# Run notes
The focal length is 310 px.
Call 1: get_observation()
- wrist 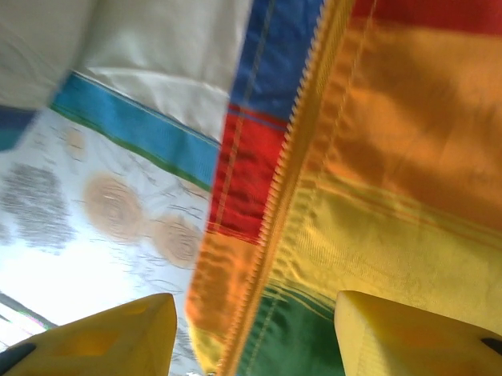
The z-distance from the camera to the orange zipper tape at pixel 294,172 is 123 mm.
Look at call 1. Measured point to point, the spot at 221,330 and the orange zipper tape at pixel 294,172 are 94 mm apart.
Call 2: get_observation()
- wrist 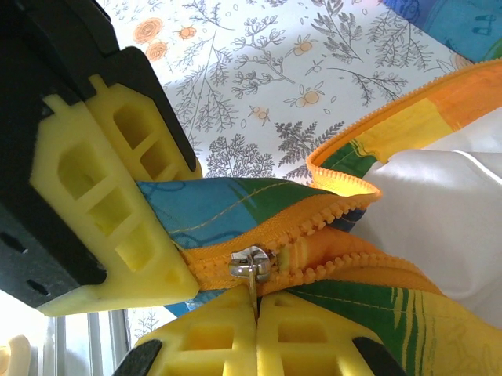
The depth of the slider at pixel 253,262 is 81 mm.
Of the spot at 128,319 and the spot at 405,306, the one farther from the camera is the spot at 128,319.
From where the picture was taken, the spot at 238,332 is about 66 mm away.
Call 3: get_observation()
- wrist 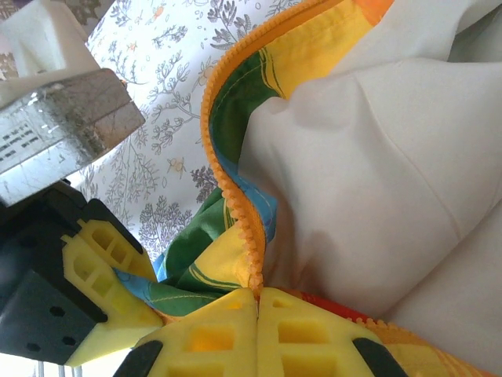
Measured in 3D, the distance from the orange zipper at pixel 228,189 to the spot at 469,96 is 84 mm.
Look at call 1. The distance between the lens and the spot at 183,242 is 160 mm.
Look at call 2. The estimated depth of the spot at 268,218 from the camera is 80 mm.
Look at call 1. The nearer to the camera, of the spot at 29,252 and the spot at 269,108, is the spot at 269,108.
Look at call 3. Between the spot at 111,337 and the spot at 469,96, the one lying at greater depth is the spot at 111,337.
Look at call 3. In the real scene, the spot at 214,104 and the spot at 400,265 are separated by 107 mm, point to point.
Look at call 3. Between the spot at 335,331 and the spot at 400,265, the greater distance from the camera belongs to the spot at 400,265.
